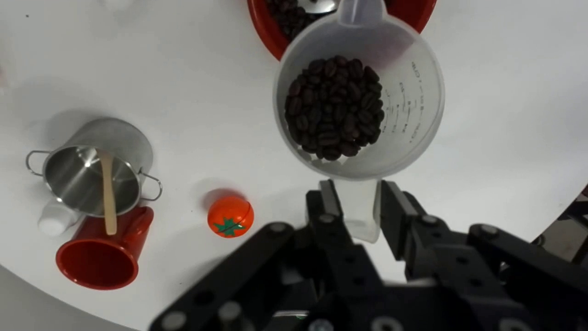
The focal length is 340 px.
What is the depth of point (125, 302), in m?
0.564
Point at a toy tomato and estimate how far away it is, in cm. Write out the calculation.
Location: (230, 216)
Opposite edges: (207, 216), (254, 216)
Size in pixels = 254 - 207 = 47 px
Actual size ≈ 6.1 cm
Depth = focal length · actual size / size in pixels = 340 · 6.1 / 47 = 44.1 cm
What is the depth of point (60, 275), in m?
0.518
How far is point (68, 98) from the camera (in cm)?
36.5
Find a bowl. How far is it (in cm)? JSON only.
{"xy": [265, 30], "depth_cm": 28.6}
